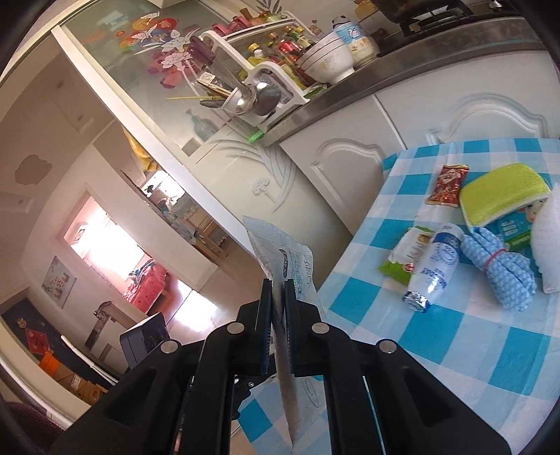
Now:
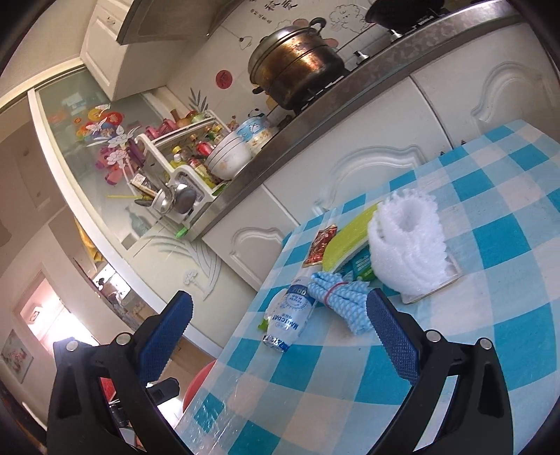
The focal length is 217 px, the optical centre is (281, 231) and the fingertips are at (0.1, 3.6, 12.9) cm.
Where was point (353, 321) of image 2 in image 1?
[513, 300]
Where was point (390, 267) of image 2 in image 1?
[559, 257]
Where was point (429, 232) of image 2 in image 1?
out of view
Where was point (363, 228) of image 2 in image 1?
[519, 190]
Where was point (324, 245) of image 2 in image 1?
[457, 187]
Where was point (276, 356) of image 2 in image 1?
[406, 313]
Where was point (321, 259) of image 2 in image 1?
[454, 202]
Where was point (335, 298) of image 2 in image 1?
[499, 266]
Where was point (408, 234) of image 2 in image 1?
out of view
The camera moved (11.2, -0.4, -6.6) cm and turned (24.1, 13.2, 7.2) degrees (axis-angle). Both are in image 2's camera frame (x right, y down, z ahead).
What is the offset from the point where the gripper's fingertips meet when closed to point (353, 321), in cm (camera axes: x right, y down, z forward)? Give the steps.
Same point in image 1: (513, 300)
Lens distortion: too large to triangulate
Estimated depth ~ 17.7 cm
Right of the camera ~ 6.5 cm
Down from the camera ~ 8.2 cm
Offset = (right, down, depth) - fingertips = (6.5, 8.2, 17.7) - (0.1, 3.6, 12.9) = (6.4, 4.6, 4.8) cm
Between the fingers? no
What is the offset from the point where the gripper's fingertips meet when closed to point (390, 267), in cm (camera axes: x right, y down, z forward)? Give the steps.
Same point in image 1: (559, 257)
Lens distortion: too large to triangulate
Estimated depth ~ 15.3 cm
Right of the camera ~ 8.5 cm
Down from the camera ~ 2.8 cm
Offset = (right, down, depth) - fingertips = (8.5, 2.8, 15.3) - (0.1, 3.6, 12.9) = (8.4, -0.8, 2.4) cm
Between the fingers? no
